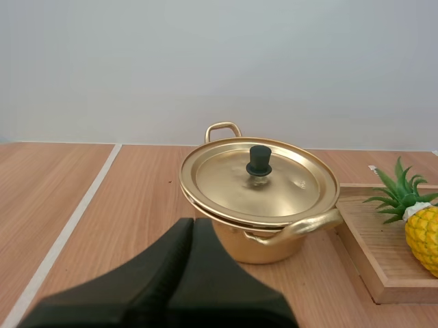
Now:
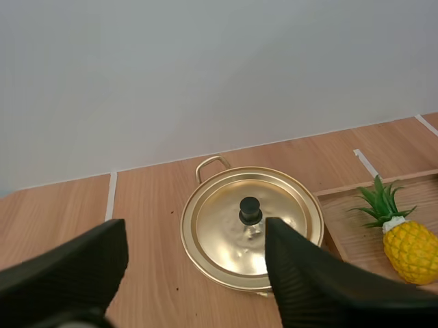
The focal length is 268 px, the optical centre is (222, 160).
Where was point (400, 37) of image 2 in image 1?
[420, 57]
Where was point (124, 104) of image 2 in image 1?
[150, 68]
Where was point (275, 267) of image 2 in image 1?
on the gripper
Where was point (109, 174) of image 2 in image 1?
[113, 145]
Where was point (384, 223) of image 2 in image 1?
[407, 209]
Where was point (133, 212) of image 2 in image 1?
[128, 176]
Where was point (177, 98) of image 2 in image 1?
[201, 73]
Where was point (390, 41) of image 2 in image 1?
[410, 59]
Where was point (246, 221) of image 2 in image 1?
[253, 171]
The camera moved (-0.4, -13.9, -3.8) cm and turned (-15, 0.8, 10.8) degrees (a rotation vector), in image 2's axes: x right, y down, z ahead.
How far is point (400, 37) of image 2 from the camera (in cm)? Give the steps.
In image 1: (420, 57)
Lens distortion: small
Corrected for the turn = (420, 57) rotated by (15, -0.8, -10.8) degrees = (415, -77)
Shift in y = -77 - 37 = -114 px
Pixels from centre = -77 - 160 = -237 px
Depth = (focal length * move down - pixels from centre * move ahead) / shift = (268 * (-13.9) - (-237) * (-3.8)) / (-114) = (-3725.2 - 900.6) / (-114) = -4625.8 / (-114) = 40.6 cm
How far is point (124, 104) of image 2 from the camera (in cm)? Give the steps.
In image 1: (150, 68)
Lens distortion: small
Corrected for the turn = (150, 68) rotated by (15, -0.8, -10.8) degrees = (111, -2)
Shift in y = -2 - 104 = -106 px
Pixels from centre = -2 - 160 = -162 px
Depth = (focal length * move down - pixels from centre * move ahead) / shift = (268 * (-13.9) - (-162) * (-3.8)) / (-106) = (-3725.2 - 615.6) / (-106) = -4340.8 / (-106) = 41.0 cm
